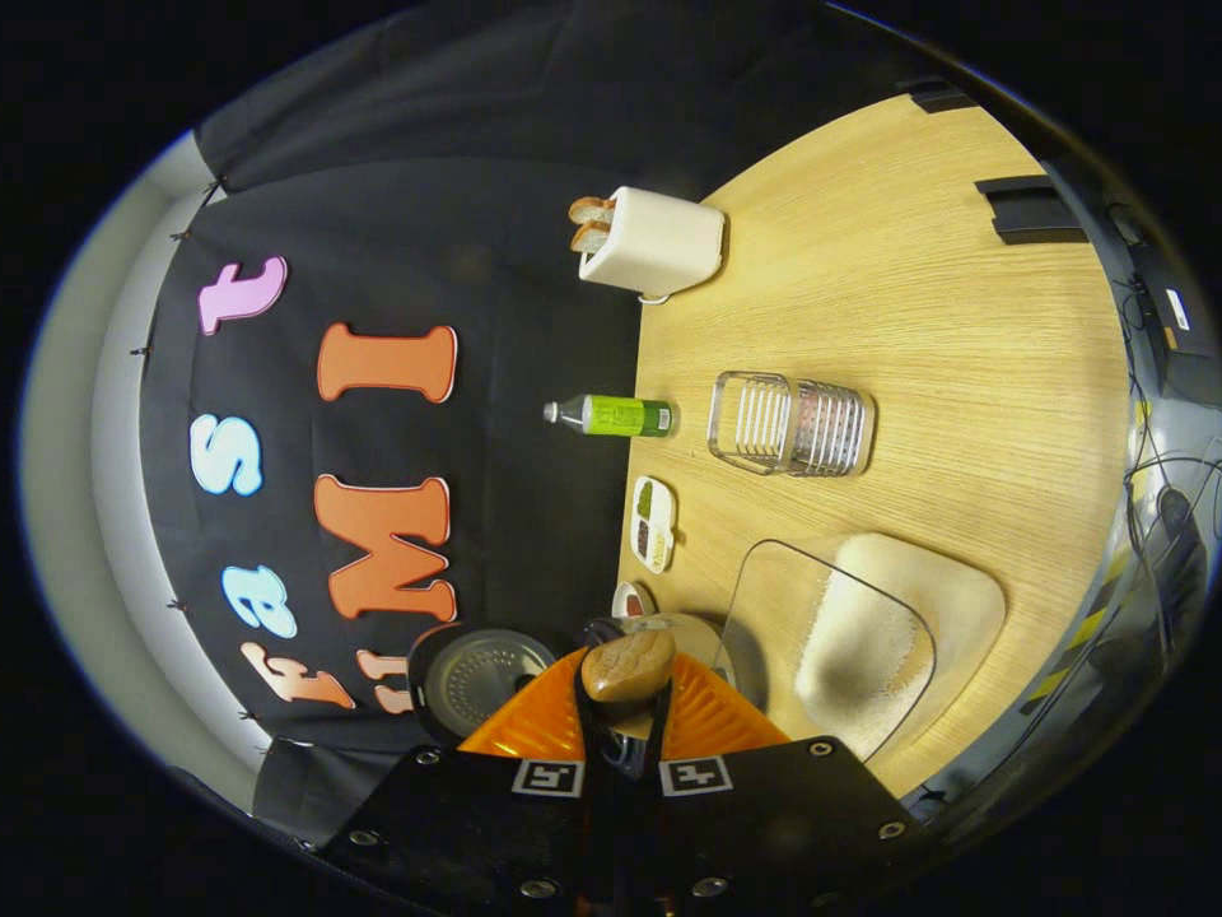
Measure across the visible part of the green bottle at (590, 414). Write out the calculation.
Physical size ≈ 19.4 cm
Edge pixels: (543, 410), (673, 422)
Apparent size = sqrt((673 - 543)^2 + (422 - 410)^2) = 131 px
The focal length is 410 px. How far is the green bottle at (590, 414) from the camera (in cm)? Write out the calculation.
Depth = focal length * physical size / apparent size = 410 * 19.4 / 131 = 60.7 cm
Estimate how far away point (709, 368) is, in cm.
53.2
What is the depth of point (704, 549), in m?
0.55
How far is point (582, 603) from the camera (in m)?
0.94
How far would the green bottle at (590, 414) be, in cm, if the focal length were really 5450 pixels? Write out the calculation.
Depth = focal length * physical size / apparent size = 5450 * 19.4 / 131 = 807.1 cm
